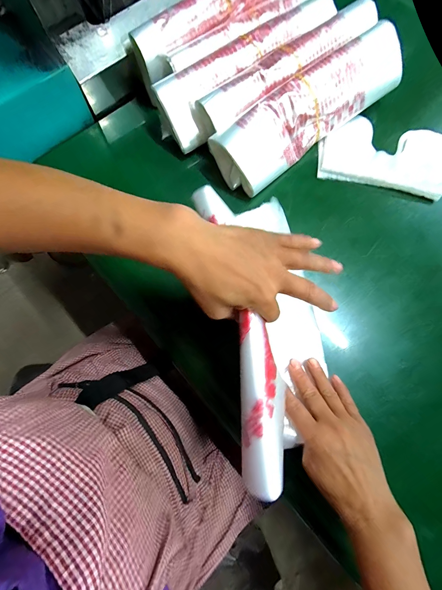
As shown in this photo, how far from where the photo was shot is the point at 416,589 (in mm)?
211

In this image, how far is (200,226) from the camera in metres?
0.21

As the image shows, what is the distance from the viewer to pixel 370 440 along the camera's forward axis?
0.898 feet

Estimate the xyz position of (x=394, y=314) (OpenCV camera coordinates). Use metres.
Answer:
(0.237, 0.026, 0.362)

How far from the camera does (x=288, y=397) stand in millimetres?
308

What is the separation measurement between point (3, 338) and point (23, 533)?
1107 millimetres

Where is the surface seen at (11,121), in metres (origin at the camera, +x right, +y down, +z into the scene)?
(-0.283, -0.235, 0.359)

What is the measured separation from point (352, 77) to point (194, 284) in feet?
1.30

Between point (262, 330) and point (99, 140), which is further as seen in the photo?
point (99, 140)

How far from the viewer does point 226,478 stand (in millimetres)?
425

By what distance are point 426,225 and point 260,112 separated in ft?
0.96

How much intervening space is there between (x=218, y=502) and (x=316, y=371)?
267 mm

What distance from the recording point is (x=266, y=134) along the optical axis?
37.1 centimetres

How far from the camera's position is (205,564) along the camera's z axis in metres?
0.38

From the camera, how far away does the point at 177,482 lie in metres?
0.34

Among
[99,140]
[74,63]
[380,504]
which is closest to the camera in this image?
[380,504]

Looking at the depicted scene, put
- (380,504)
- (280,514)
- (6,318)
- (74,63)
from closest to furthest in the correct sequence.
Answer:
(380,504) → (74,63) → (280,514) → (6,318)

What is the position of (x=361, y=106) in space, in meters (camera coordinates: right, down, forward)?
(0.212, -0.285, 0.400)

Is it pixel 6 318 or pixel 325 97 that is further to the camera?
pixel 6 318

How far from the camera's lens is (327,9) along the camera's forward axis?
40.1 centimetres

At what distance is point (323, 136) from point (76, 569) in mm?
542

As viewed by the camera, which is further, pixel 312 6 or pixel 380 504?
pixel 312 6

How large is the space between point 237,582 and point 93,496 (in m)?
1.01
